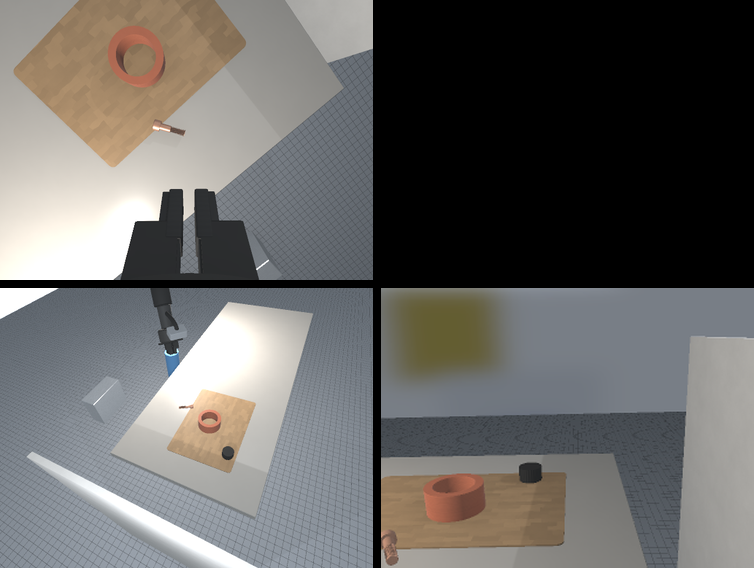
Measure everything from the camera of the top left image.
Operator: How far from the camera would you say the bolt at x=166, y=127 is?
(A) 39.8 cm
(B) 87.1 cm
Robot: (A) 39.8 cm
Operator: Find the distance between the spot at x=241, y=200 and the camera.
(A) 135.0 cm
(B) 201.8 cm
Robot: (A) 135.0 cm
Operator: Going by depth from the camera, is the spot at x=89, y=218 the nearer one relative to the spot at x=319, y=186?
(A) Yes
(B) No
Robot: (A) Yes
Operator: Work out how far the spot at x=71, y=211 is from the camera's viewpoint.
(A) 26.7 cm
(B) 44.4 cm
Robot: (B) 44.4 cm
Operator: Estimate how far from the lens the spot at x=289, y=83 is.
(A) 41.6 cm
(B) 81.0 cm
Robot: (A) 41.6 cm
